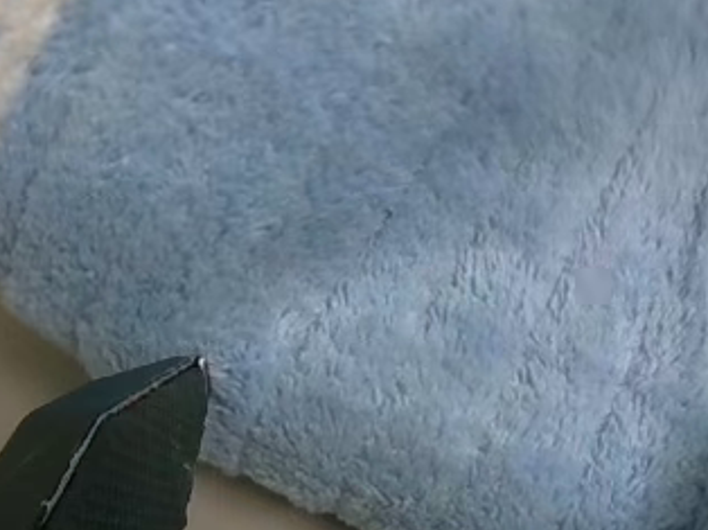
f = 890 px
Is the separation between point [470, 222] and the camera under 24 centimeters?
yes
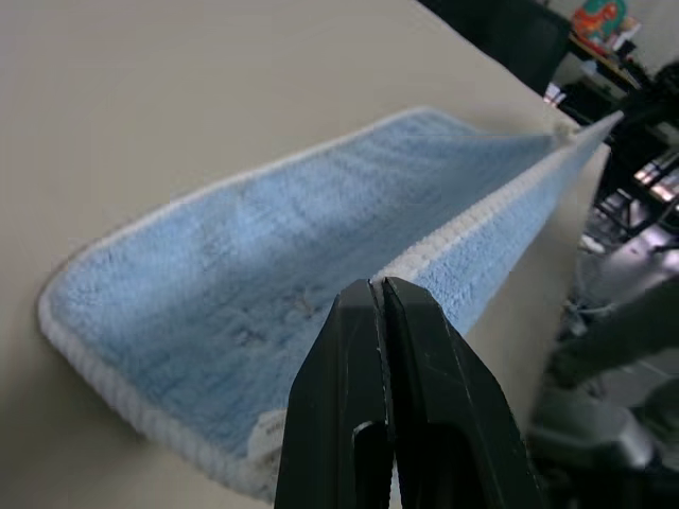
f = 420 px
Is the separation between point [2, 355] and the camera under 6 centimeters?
no
